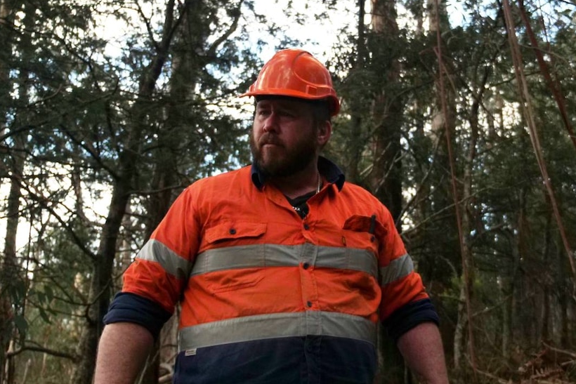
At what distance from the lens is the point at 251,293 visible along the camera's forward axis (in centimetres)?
211

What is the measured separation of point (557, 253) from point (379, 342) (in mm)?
4773

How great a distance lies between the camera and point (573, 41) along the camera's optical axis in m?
8.29

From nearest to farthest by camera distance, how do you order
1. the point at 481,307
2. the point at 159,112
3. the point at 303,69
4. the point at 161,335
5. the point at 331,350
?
the point at 331,350 < the point at 303,69 < the point at 159,112 < the point at 481,307 < the point at 161,335

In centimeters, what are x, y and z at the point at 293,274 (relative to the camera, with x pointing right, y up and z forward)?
(2, -27, 216)

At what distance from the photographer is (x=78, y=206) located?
8778mm

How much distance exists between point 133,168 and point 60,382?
232 inches

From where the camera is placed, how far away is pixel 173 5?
8.58 m

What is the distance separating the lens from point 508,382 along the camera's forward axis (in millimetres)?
8071

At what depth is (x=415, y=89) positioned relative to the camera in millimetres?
9363

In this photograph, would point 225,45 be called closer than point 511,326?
Yes

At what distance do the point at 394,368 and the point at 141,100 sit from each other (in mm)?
5898

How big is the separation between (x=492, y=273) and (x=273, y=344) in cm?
1251

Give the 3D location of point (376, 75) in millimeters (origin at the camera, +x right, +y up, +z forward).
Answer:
(1227, 1610, 9019)

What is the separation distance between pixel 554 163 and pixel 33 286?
24.9 feet

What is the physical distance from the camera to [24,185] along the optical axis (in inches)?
288

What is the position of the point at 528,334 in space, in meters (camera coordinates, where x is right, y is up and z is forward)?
(4.90, -2.90, 13.29)

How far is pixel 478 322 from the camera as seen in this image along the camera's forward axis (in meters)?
9.64

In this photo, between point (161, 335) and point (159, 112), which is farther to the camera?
point (161, 335)

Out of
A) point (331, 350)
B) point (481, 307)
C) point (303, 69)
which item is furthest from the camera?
point (481, 307)

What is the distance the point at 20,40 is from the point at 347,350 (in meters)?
6.52

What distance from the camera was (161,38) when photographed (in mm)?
8610

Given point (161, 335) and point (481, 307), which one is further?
point (161, 335)
